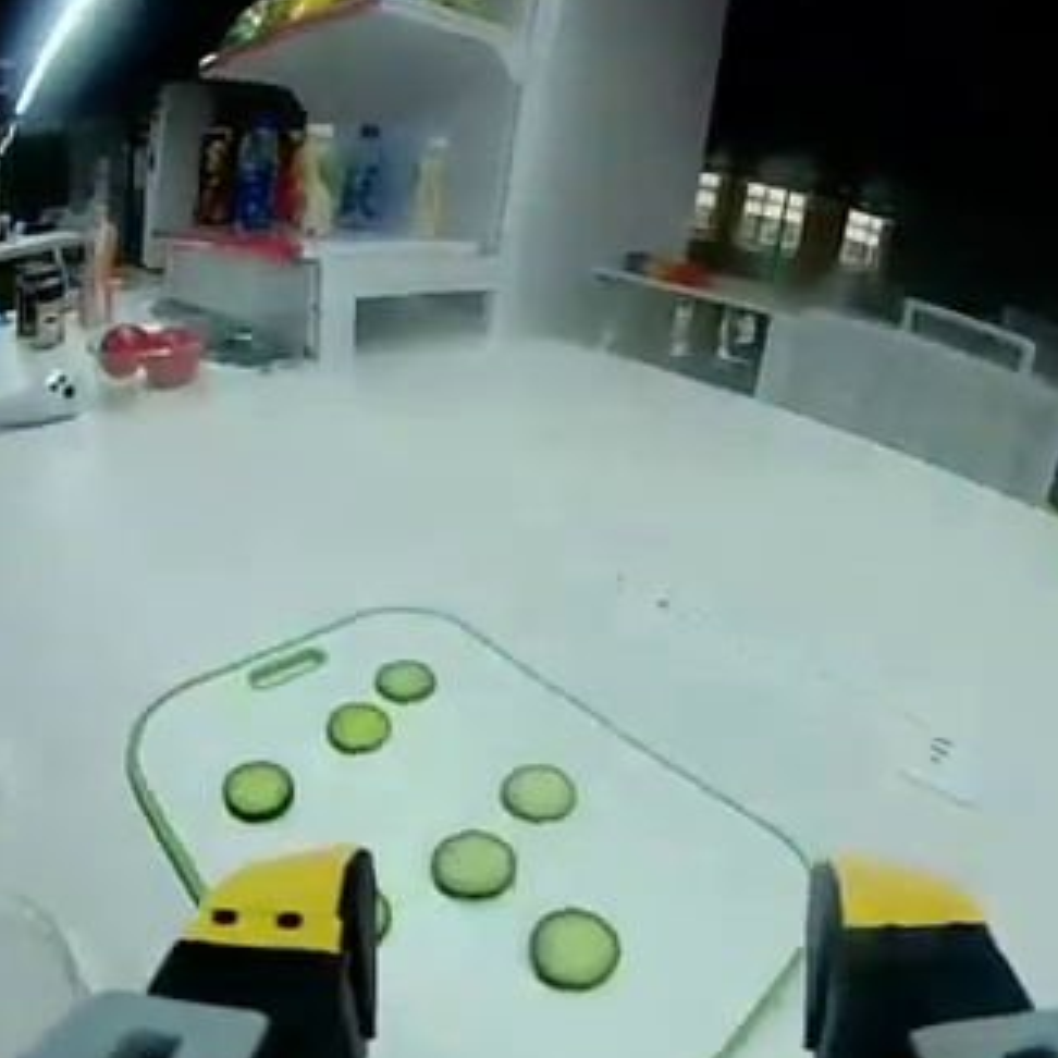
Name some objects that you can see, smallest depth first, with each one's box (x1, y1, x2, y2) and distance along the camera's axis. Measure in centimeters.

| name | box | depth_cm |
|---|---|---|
| green cucumber slice | [529, 908, 620, 993] | 21.1 |
| green cucumber slice | [431, 829, 516, 901] | 24.0 |
| green cucumber slice | [222, 761, 294, 823] | 24.7 |
| green cucumber slice | [500, 764, 578, 823] | 27.7 |
| green cucumber slice | [327, 702, 392, 754] | 29.6 |
| green cucumber slice | [376, 660, 438, 705] | 33.1 |
| red bowl | [144, 330, 206, 389] | 68.1 |
| white chair | [901, 297, 1035, 372] | 167.7 |

